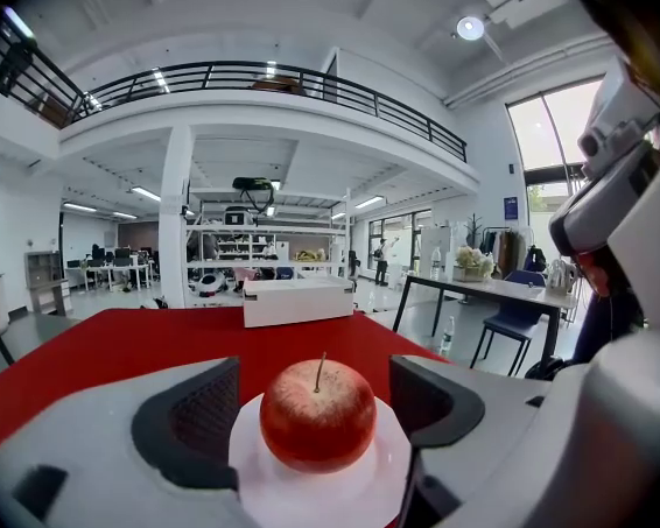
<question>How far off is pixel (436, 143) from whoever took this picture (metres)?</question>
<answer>Around 2.96 meters.</answer>
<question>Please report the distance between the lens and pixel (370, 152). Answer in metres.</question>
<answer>Roughly 2.30 meters.</answer>
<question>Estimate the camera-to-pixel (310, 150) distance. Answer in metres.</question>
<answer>I'd estimate 2.69 meters.</answer>
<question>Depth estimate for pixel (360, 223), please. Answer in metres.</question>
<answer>Somewhere near 6.08 meters.</answer>
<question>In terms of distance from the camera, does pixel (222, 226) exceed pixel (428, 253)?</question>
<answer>No</answer>
